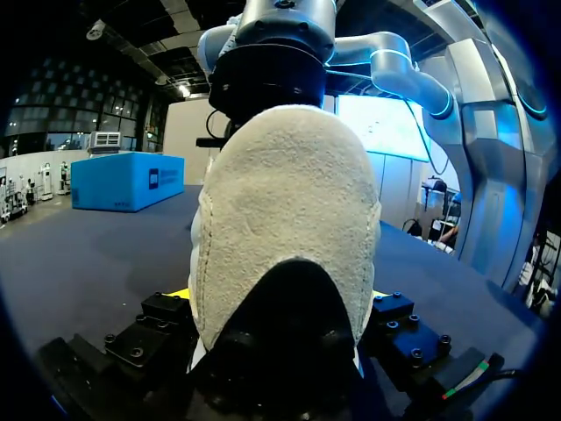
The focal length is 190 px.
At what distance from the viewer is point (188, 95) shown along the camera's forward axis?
178.40 inches

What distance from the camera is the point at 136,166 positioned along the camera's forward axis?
322mm

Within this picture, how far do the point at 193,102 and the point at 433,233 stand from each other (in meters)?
3.79

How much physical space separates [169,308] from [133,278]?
0.403 feet

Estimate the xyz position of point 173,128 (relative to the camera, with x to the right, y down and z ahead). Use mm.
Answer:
(-1540, -1267, 2194)

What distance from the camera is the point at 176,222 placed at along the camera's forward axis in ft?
1.03

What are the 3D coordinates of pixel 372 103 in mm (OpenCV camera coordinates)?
(1003, -1203, 1547)

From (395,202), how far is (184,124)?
3.23m

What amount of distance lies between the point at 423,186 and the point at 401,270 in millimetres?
2986

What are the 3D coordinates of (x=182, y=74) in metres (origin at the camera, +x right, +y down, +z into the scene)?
(-2.973, -4.324, 3.927)

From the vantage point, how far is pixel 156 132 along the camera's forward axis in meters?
4.61

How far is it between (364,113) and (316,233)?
212.3 centimetres

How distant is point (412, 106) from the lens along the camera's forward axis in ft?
4.27

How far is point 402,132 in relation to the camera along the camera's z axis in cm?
143.9

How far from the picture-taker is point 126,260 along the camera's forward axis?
0.512 ft

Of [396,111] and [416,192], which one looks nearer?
[396,111]

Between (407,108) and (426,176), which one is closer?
(407,108)

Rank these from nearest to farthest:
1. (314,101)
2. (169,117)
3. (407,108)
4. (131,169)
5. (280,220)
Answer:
1. (280,220)
2. (314,101)
3. (131,169)
4. (407,108)
5. (169,117)

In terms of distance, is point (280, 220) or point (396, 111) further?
point (396, 111)

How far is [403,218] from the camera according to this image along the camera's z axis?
2329mm

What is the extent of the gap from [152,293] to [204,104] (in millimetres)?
2744

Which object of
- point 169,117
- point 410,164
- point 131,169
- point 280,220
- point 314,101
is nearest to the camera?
point 280,220

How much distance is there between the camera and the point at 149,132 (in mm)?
4538
